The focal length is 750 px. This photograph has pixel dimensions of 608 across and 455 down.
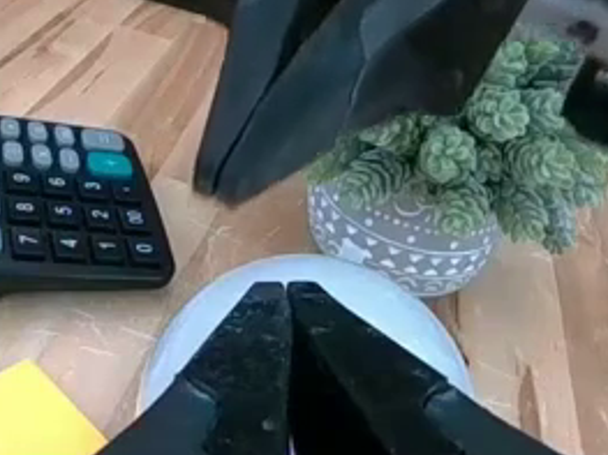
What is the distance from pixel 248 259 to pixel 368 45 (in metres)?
0.221

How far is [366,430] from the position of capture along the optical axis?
0.223ft

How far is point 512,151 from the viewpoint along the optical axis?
0.302 metres

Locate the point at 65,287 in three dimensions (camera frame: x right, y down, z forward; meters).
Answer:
(-0.097, 0.025, 0.295)

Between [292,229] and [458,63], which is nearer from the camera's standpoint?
[458,63]

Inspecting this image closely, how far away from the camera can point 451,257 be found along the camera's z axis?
33.1cm

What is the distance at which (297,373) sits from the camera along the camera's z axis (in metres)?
0.089

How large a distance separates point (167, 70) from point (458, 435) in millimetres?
439

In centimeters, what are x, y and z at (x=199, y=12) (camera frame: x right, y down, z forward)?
(-7.9, -16.1, 54.9)

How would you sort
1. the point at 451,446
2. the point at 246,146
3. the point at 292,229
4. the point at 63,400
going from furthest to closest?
1. the point at 292,229
2. the point at 63,400
3. the point at 246,146
4. the point at 451,446

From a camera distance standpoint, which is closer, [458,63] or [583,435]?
[458,63]

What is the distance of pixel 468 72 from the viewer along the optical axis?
17.1cm

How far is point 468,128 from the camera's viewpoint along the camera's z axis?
0.302 meters

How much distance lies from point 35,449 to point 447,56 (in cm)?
18.1

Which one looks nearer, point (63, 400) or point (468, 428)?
point (468, 428)

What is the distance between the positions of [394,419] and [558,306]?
33.6 cm

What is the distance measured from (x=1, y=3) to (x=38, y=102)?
0.136 meters

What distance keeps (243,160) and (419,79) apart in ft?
0.198

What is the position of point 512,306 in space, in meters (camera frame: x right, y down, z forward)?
(0.096, 0.037, 0.375)

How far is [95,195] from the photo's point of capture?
0.332m

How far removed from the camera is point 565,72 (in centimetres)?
31.2

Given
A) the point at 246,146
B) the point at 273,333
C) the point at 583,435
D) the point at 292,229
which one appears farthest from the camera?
the point at 292,229

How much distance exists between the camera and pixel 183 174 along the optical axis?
39.1cm
